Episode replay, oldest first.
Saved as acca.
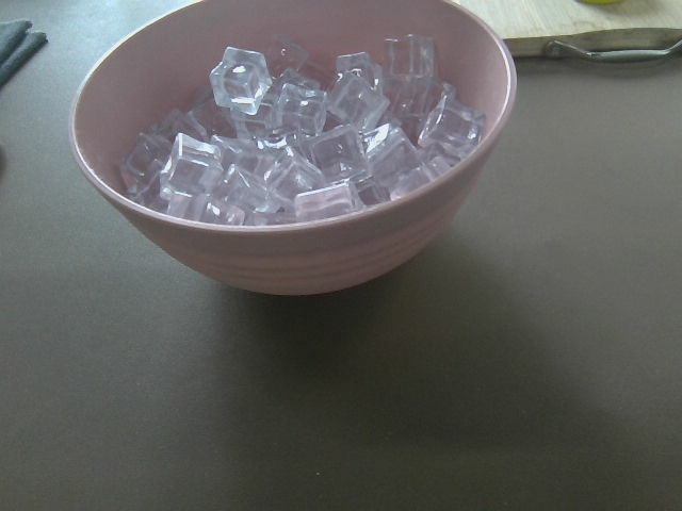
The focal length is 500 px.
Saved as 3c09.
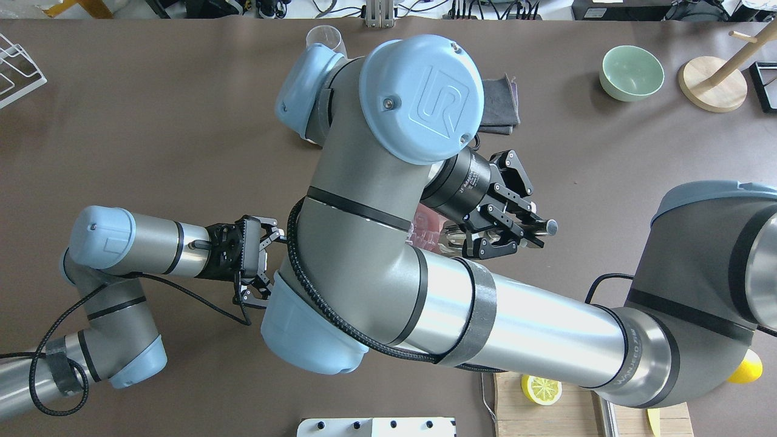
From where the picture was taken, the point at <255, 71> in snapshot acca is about 0.279 m away.
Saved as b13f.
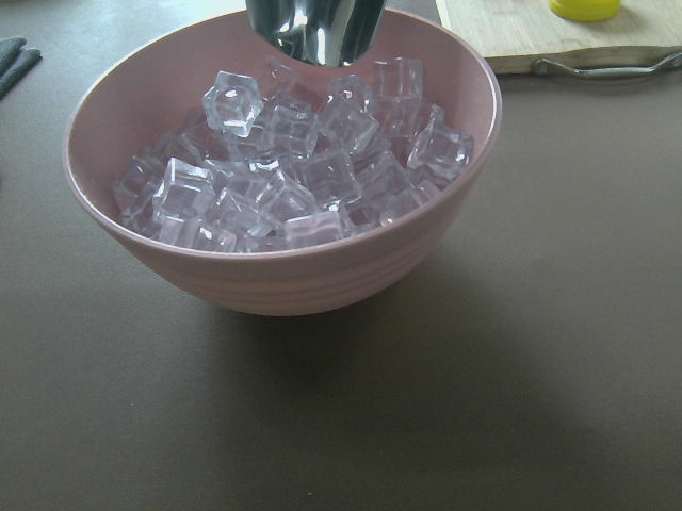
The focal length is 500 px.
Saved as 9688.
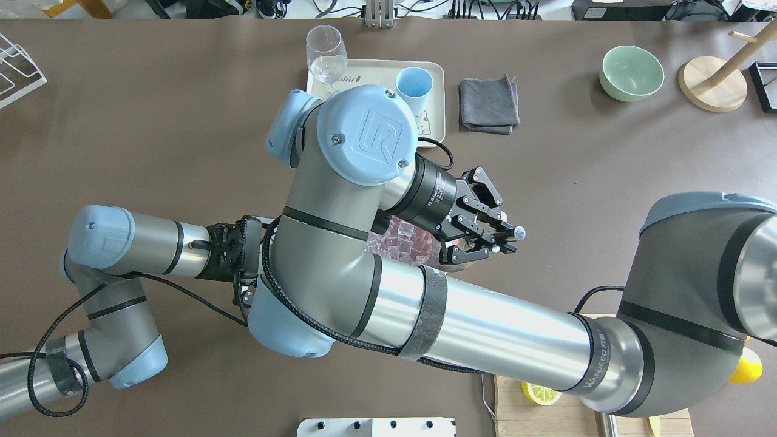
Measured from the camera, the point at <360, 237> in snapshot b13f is 0.172 m away.
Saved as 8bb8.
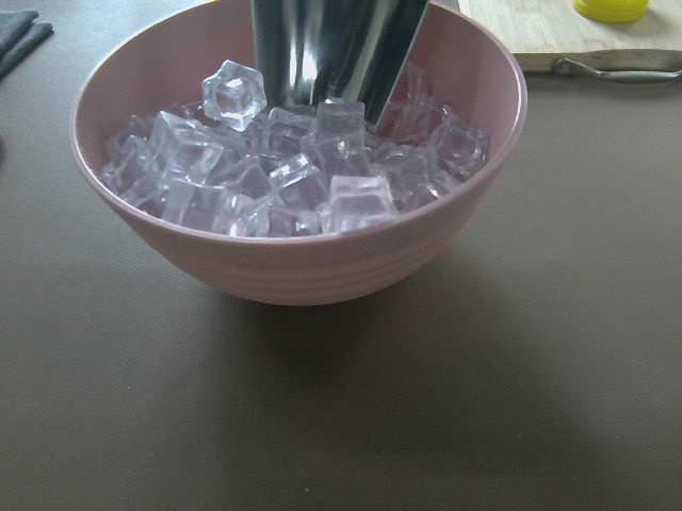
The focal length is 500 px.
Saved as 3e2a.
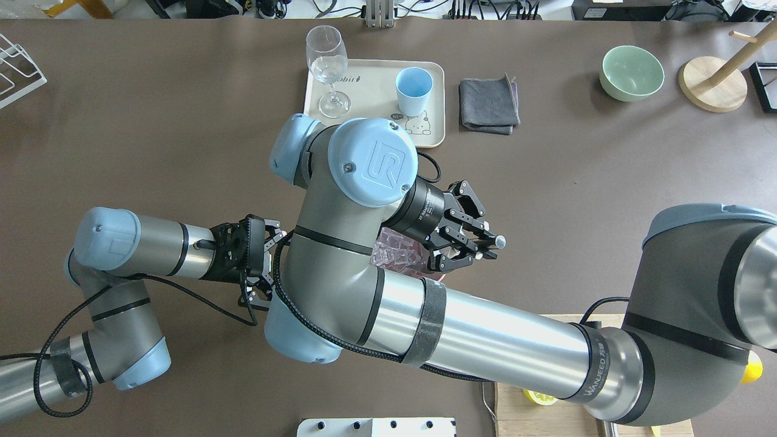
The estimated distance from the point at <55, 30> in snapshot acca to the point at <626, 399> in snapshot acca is 0.566 m.
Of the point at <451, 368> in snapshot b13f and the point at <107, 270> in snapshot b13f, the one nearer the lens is the point at <451, 368> in snapshot b13f.
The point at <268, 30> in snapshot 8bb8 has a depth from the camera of 0.247 m.
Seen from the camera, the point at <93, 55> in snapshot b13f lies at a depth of 0.472 m.
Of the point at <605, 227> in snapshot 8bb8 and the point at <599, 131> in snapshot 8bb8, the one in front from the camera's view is the point at <605, 227> in snapshot 8bb8.
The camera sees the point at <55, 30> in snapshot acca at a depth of 0.486 m.
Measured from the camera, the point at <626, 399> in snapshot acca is 0.220 m away.
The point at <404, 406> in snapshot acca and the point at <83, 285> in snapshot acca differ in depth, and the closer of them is the point at <404, 406> in snapshot acca.
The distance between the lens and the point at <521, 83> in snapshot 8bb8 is 0.215 m.
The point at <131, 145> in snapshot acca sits 0.249 m from the camera.
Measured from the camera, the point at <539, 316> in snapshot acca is 0.250 m away.
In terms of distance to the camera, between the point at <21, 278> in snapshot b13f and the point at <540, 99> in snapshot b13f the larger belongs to the point at <540, 99> in snapshot b13f.
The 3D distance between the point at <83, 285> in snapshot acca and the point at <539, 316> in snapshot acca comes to 0.250 m.
